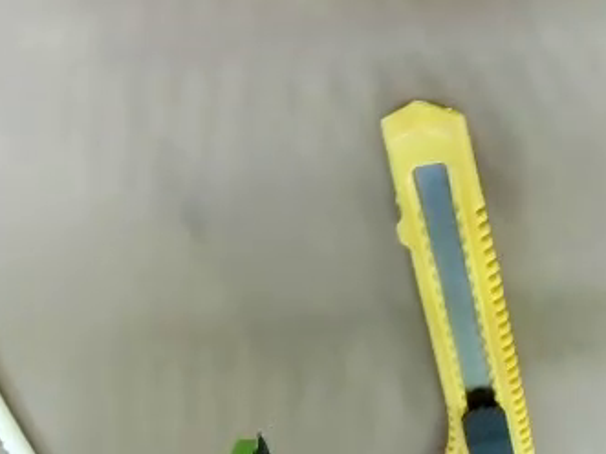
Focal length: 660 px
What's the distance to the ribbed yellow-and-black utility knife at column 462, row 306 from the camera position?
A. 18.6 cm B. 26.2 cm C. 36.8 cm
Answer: A. 18.6 cm
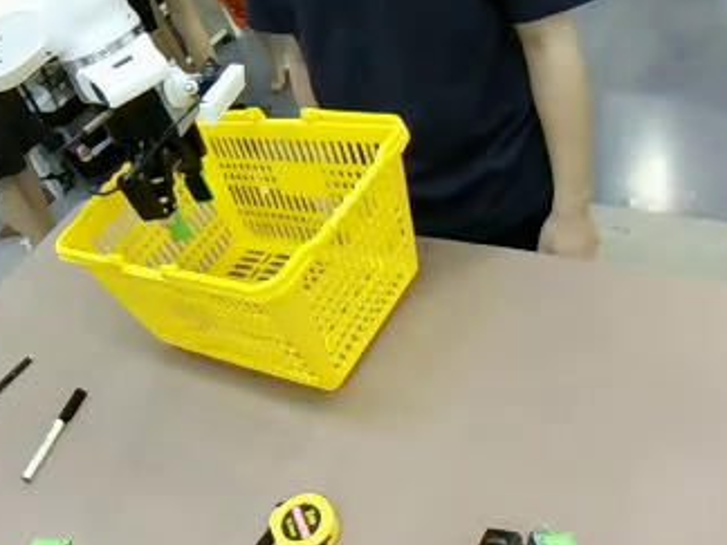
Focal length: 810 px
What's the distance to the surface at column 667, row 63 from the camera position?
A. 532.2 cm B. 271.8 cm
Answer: B. 271.8 cm
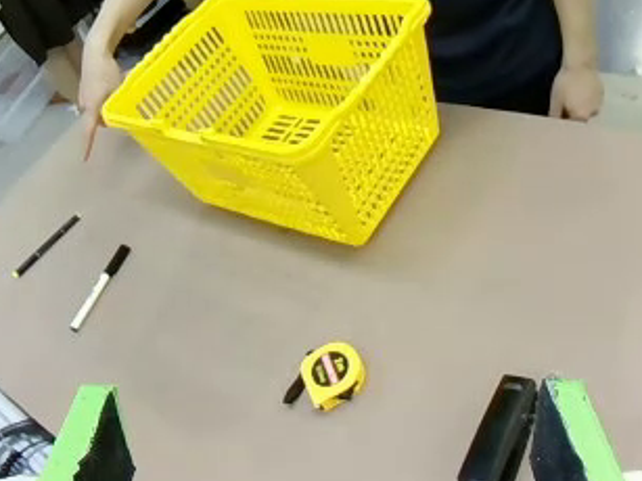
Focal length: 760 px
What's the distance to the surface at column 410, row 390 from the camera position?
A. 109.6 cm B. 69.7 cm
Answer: B. 69.7 cm
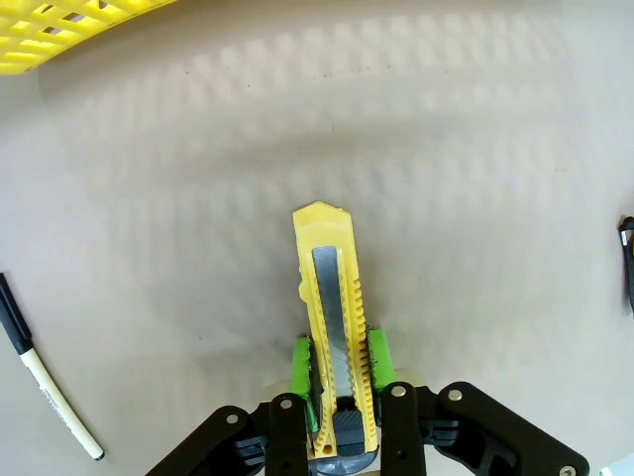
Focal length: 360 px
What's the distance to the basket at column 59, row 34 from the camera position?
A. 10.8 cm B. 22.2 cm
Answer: A. 10.8 cm
